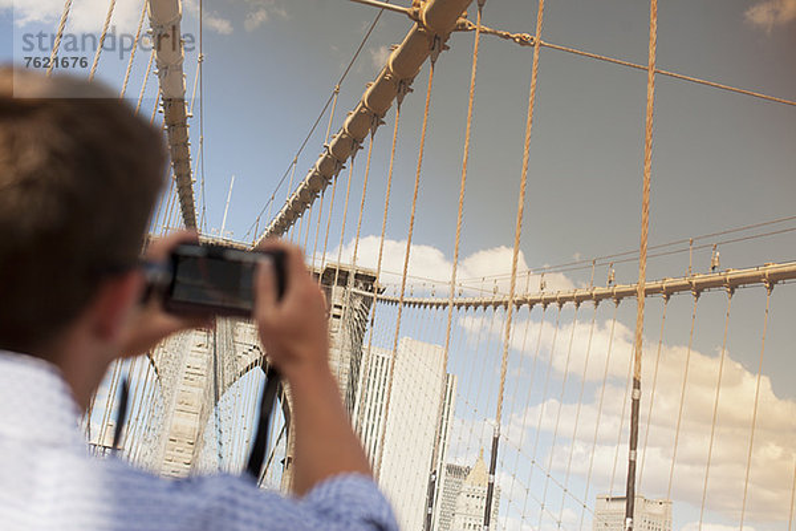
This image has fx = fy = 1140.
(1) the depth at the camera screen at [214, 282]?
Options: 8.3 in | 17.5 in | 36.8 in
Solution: 36.8 in
